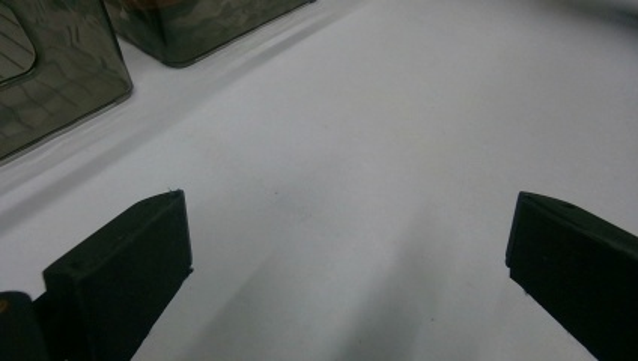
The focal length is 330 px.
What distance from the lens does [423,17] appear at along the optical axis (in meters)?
0.283

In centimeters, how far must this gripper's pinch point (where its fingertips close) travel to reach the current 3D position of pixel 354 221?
3.4

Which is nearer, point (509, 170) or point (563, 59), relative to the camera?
point (509, 170)

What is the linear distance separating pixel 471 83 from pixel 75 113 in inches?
9.31

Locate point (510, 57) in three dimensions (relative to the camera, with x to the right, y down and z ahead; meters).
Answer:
(0.153, -0.098, 0.258)

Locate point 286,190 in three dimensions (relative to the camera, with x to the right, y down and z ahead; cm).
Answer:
(-1.5, 0.5, 15.0)

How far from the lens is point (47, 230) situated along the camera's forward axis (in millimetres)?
124

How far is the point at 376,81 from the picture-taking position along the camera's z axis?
21.3cm

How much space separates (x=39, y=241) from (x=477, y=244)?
17.8 centimetres

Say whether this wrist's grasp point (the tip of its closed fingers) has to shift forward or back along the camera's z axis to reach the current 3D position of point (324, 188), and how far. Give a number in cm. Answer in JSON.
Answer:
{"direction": "forward", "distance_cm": 4.0}

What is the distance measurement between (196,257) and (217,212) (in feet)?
0.070

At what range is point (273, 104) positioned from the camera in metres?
0.186

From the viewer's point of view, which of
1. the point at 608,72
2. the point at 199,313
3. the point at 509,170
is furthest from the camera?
the point at 608,72

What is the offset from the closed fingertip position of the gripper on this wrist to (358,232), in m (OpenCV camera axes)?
(0.008, 0.015, 0.029)

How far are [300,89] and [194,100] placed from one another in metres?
0.061

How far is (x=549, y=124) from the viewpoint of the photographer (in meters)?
0.210

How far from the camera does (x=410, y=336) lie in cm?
11.9

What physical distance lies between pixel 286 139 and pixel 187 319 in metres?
0.095

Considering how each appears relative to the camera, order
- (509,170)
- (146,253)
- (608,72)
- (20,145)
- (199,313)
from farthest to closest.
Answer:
(608,72)
(509,170)
(20,145)
(199,313)
(146,253)

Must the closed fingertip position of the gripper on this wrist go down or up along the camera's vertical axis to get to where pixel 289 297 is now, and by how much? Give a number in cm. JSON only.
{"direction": "down", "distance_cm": 3.6}

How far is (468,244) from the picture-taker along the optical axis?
14.6cm

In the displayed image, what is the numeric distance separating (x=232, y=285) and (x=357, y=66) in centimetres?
16.3

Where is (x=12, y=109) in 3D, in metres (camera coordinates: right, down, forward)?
(-0.123, -0.029, 0.130)

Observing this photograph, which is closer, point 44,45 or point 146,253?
point 146,253

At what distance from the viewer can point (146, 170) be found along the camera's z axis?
0.147 metres

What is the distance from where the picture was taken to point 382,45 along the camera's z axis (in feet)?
0.792

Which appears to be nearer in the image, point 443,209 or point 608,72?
point 443,209
